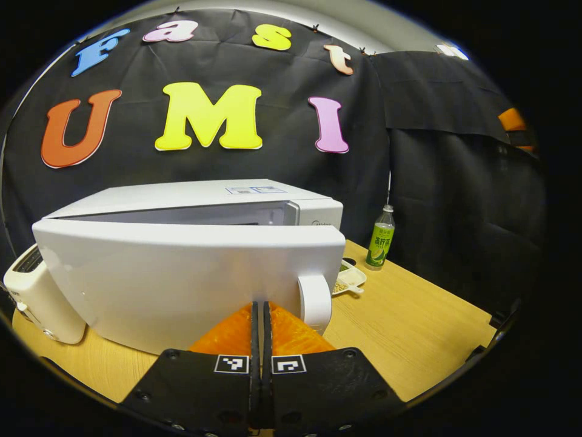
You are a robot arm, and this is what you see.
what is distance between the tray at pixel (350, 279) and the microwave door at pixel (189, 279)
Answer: That's roughly 450 mm.
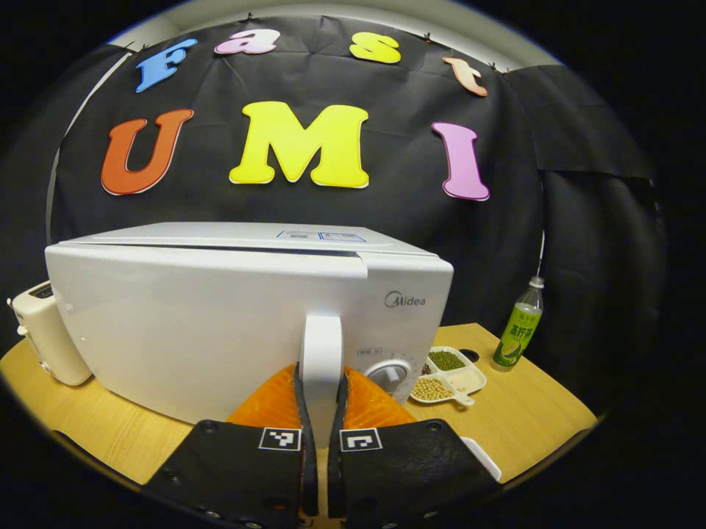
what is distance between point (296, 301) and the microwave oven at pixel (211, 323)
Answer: That's roughly 62 mm.
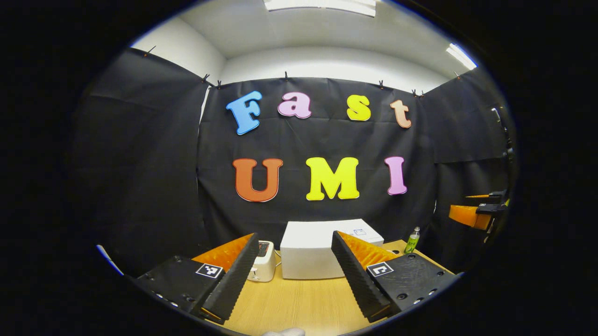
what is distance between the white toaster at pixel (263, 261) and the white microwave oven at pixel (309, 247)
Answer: That's roughly 197 mm.
